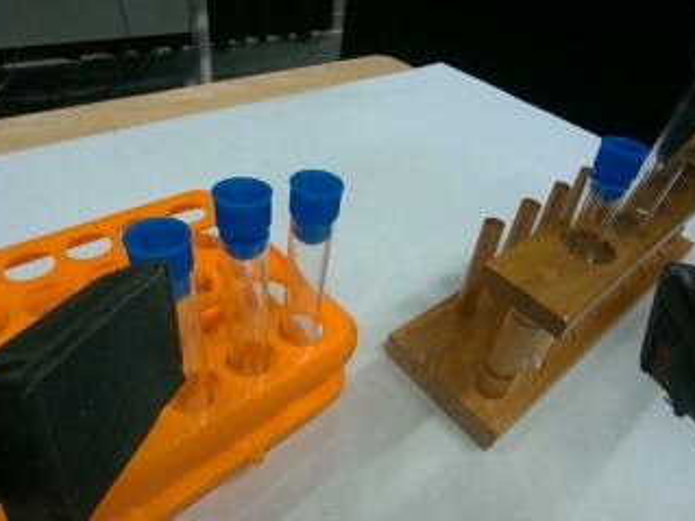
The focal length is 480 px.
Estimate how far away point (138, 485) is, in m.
0.14
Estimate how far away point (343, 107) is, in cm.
45.9
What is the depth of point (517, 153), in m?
0.44
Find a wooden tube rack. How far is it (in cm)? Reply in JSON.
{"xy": [571, 295], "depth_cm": 16.4}
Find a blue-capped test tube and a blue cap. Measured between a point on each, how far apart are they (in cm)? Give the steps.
Blue-capped test tube: pixel (316, 188), depth ≈ 14.3 cm
Blue cap: pixel (242, 195), depth ≈ 13.1 cm
Gap in the image plane ≈ 2.0 cm
Depth gap = 14.3 - 13.1 = 1.2 cm
Total distance = √(gap in the image plane² + depth gap²) = √(2.0² + 1.2²) = 2.3 cm
